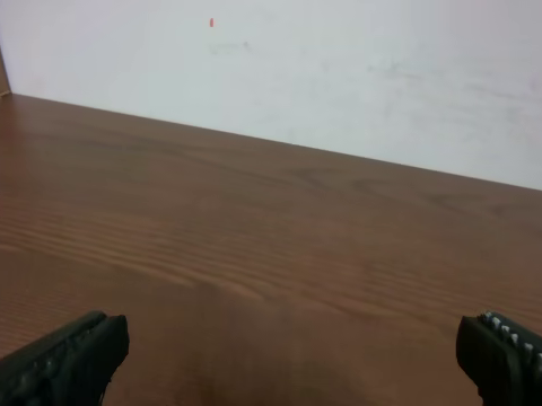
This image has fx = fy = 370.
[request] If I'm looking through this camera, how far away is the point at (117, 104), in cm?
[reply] I'd estimate 64 cm.
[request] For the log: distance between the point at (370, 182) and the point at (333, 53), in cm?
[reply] approx 20 cm
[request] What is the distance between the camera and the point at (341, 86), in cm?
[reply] 56 cm from the camera.
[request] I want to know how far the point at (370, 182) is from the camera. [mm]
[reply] The depth is 536 mm.
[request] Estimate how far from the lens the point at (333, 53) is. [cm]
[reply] Its depth is about 54 cm.
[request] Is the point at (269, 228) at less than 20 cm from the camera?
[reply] No
